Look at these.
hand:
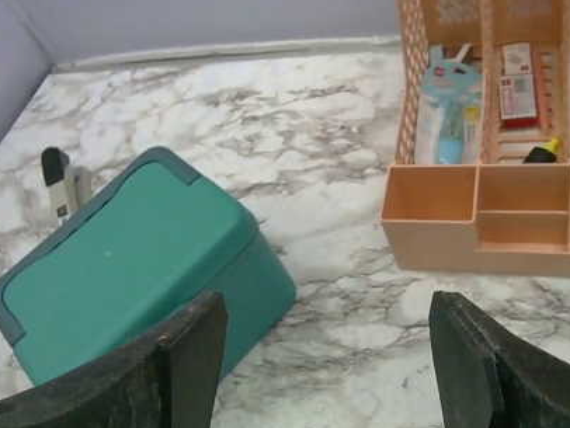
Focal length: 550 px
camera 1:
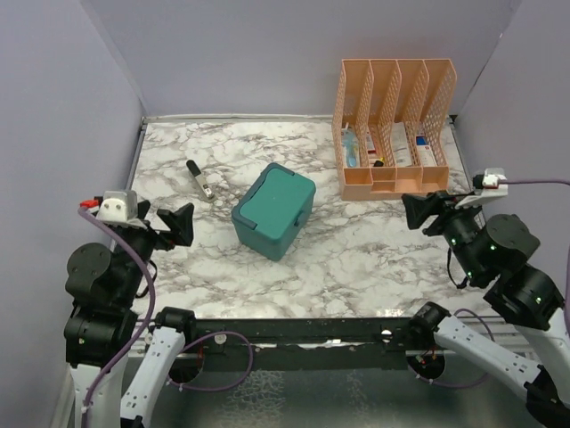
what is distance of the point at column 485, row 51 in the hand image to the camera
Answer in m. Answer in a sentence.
Along the camera's viewing axis, the point at column 485, row 51 in the hand image is 0.547 m out.
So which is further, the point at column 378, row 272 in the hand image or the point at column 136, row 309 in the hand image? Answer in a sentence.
Seen from the camera, of the point at column 378, row 272 in the hand image and the point at column 136, row 309 in the hand image the further one is the point at column 378, row 272 in the hand image.
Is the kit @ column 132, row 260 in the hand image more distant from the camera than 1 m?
No.
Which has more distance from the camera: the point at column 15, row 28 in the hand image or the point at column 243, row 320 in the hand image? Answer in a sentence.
As for the point at column 243, row 320 in the hand image and the point at column 15, row 28 in the hand image, the farther away is the point at column 15, row 28 in the hand image.
